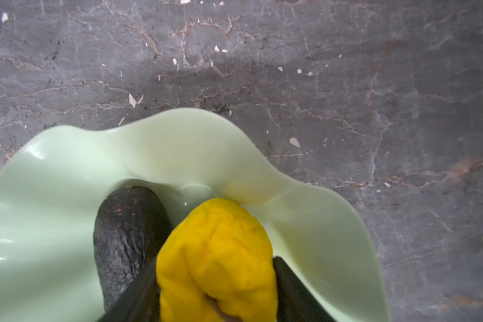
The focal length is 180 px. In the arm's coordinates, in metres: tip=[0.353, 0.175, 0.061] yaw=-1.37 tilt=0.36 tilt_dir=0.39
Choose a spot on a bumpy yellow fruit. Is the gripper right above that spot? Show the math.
Bumpy yellow fruit: at (215, 254)
Spot straight below the gripper: (219, 263)
Gap right in the picture ≈ 0.000 m
Gap up in the picture ≈ 0.018 m
Picture right, in the arm's axes = (cos(yaw), sin(yaw)) = (cos(-1.37), sin(-1.37)) = (0.199, -0.980)
Picture up, in the arm's axes = (-sin(yaw), cos(yaw)) = (0.980, 0.199)
Move = gap right * picture right + gap up * picture up = 0.000 * (0.199, -0.980) + 0.018 * (0.980, 0.199) = (0.018, 0.004) m
Goal = tip + move = (0.353, 0.175) + (0.018, 0.004) = (0.371, 0.179) m
Length of the move = sqrt(0.018^2 + 0.004^2) = 0.018 m
Lined up (within 0.02 m)? 0.018 < 0.02, so yes
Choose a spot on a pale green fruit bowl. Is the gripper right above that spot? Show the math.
Pale green fruit bowl: at (63, 168)
Spot straight below the gripper: (219, 263)
Gap right in the picture ≈ -0.080 m
Gap up in the picture ≈ 0.047 m
Picture right, in the arm's axes = (cos(yaw), sin(yaw)) = (cos(-1.37), sin(-1.37)) = (0.199, -0.980)
Picture up, in the arm's axes = (-sin(yaw), cos(yaw)) = (0.980, 0.199)
Move = gap right * picture right + gap up * picture up = -0.080 * (0.199, -0.980) + 0.047 * (0.980, 0.199) = (0.030, 0.088) m
Goal = tip + move = (0.353, 0.175) + (0.030, 0.088) = (0.383, 0.263) m
Length of the move = sqrt(0.030^2 + 0.088^2) = 0.093 m
Lined up (within 0.02 m)? 0.093 >= 0.02, so no
